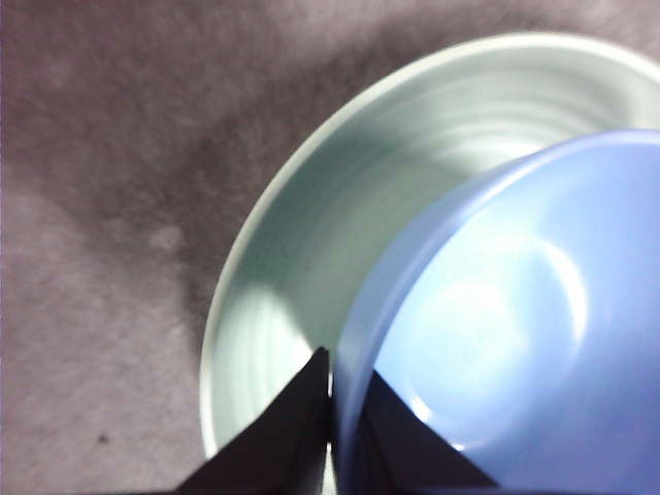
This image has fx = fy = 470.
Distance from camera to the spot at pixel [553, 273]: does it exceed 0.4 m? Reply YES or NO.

NO.

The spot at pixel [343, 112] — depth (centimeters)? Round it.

Estimated at 14 cm.

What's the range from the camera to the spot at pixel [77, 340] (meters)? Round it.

It's roughly 0.14 m from the lens.

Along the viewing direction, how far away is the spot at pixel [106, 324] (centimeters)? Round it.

Depth: 14 cm.

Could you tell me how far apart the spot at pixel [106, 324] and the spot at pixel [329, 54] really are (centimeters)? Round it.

The distance is about 11 cm.

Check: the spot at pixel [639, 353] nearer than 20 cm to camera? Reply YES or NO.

YES.

